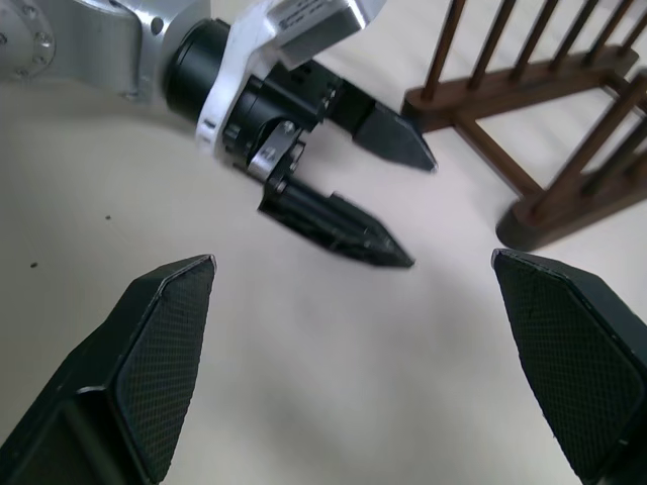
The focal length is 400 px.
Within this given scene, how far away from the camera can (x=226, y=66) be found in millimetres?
158

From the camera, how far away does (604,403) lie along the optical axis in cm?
6.4

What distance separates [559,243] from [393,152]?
4.05 inches

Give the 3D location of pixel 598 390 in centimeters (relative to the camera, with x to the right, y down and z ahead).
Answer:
(4.6, 2.5, 6.5)

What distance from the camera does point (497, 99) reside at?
0.274 m

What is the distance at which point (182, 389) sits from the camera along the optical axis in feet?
0.265

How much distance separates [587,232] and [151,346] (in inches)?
9.32

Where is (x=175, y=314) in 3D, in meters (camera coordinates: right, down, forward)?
(-0.028, 0.014, 0.077)

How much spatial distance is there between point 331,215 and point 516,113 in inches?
7.31

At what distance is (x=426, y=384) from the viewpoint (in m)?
0.163

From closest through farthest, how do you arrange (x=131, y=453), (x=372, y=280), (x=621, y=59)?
(x=131, y=453) < (x=372, y=280) < (x=621, y=59)

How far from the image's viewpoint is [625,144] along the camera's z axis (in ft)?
0.609

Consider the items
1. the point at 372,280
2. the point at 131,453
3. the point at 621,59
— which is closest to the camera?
the point at 131,453

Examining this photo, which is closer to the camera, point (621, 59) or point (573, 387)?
point (573, 387)

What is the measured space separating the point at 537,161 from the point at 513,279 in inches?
7.64

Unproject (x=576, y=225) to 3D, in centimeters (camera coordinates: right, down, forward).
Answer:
(13.8, -0.8, 21.1)

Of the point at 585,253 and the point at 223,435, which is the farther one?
the point at 585,253

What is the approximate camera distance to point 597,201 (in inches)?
8.39

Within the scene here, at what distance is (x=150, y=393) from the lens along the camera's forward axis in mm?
66

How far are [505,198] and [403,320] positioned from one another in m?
0.105

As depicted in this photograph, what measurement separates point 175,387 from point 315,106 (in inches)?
5.31

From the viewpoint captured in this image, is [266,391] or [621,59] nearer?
[266,391]

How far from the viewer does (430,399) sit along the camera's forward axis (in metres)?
0.160
